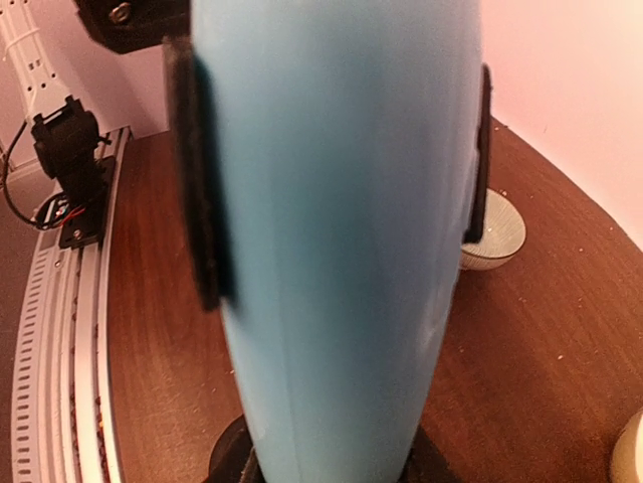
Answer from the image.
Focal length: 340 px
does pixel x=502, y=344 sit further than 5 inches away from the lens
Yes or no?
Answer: Yes.
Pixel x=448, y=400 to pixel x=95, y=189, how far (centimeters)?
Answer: 50.1 centimeters.
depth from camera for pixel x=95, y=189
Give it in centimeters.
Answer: 40.5 centimeters.
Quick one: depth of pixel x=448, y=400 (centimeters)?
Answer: 25.3 centimeters.
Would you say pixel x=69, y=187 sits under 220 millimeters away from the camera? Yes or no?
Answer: No.
